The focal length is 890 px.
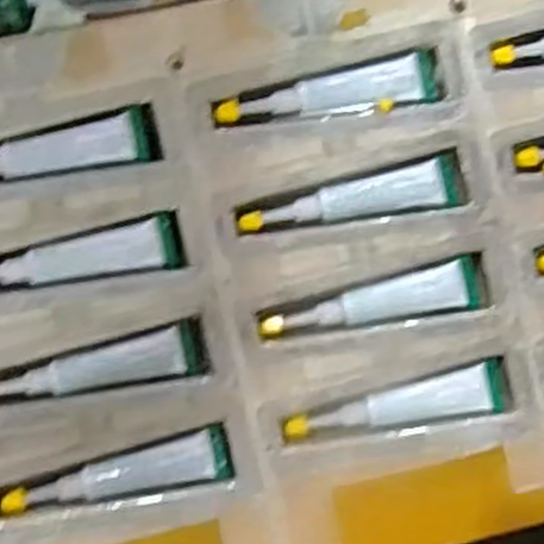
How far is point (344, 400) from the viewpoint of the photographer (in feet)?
1.141

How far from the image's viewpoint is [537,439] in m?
0.348

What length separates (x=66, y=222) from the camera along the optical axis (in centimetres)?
34.5

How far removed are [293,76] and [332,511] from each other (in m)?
0.169

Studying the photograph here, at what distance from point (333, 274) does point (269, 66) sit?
0.276ft

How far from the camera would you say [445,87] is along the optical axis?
0.343 m

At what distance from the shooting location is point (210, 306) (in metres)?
0.346

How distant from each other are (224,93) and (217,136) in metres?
0.017

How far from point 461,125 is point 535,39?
1.84 inches

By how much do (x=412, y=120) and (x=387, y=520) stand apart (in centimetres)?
15.6

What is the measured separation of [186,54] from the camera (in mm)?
339

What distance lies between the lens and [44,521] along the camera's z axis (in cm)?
34.9

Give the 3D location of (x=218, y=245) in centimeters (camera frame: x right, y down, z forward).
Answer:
(-2.0, -1.0, 34.3)

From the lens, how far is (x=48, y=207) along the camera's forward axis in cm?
34.3

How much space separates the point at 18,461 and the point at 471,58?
232 millimetres

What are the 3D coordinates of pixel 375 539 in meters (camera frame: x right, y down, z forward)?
(0.041, 0.104, 0.351)

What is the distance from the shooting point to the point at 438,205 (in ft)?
1.133

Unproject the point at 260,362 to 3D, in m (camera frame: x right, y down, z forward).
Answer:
(-0.004, 0.034, 0.345)
